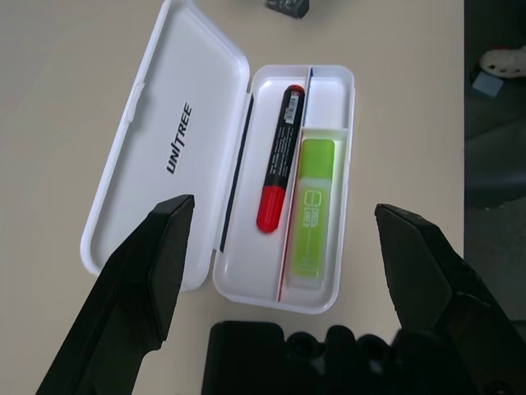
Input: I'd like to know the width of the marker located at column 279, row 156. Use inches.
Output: 0.7 in
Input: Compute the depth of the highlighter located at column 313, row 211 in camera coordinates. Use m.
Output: 0.233 m
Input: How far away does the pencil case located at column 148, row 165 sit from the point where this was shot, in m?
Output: 0.205 m
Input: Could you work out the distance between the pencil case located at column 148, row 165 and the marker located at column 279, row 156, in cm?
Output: 9.7 cm
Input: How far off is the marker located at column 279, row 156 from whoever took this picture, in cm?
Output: 24.9 cm
